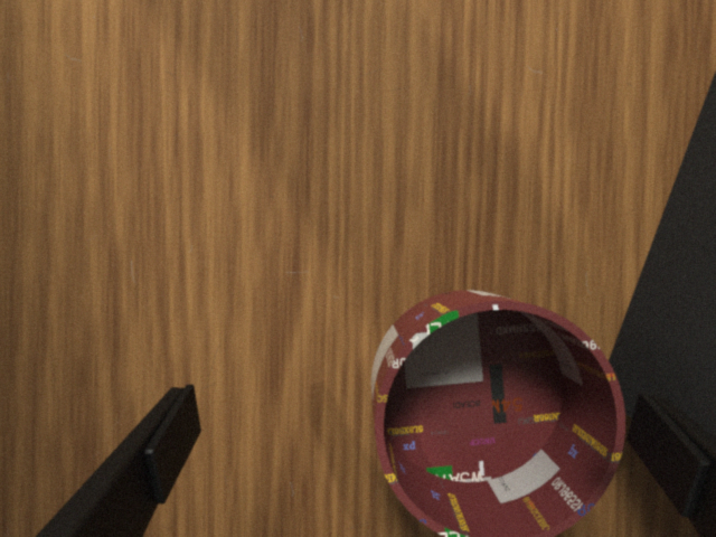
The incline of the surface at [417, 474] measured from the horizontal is 90°.
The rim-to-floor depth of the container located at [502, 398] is 3.6 cm.
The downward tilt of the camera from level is 88°.
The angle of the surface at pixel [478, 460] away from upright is 90°.
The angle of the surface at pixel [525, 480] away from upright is 0°.
